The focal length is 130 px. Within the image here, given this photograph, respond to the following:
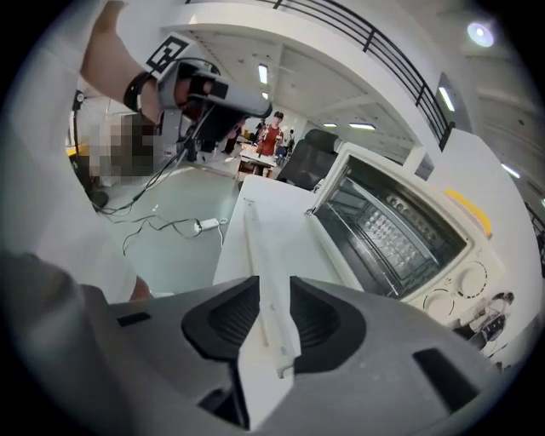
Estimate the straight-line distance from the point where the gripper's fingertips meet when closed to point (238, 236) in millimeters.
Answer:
200

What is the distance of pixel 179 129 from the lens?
12.9 centimetres

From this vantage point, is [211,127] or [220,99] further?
[211,127]

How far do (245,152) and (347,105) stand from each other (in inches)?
135.92

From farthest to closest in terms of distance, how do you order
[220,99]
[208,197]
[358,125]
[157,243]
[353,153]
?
[358,125]
[208,197]
[157,243]
[353,153]
[220,99]

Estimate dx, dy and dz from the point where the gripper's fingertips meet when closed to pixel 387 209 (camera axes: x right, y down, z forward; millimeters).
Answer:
(250, -58, 112)

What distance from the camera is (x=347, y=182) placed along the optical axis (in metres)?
0.34

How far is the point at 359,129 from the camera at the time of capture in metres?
4.01

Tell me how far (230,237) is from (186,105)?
0.853 feet

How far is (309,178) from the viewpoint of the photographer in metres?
1.08

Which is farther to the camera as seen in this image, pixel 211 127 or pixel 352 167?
pixel 352 167

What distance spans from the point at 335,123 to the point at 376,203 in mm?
6594

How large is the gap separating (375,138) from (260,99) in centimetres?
622.9

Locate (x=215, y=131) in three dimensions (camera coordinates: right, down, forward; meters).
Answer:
(-0.085, -0.121, 0.163)

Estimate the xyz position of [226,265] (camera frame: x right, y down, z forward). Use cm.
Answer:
(-9.0, 10.3, 23.0)

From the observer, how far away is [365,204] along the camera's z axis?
0.43 m

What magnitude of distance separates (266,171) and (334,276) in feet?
7.52

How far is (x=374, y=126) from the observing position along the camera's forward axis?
2.59m

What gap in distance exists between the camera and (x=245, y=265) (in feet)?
0.80

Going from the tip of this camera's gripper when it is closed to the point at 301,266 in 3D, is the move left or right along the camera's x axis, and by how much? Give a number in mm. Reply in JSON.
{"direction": "right", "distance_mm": 70}

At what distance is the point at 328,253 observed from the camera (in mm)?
311

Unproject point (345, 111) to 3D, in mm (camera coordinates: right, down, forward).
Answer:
(2384, -3340, 3217)

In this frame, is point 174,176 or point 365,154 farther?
point 174,176

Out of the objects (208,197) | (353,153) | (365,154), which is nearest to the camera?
(365,154)

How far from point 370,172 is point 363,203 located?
218 mm

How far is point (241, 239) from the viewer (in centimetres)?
28.8

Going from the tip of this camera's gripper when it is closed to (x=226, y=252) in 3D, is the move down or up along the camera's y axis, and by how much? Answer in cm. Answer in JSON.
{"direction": "down", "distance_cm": 3.1}
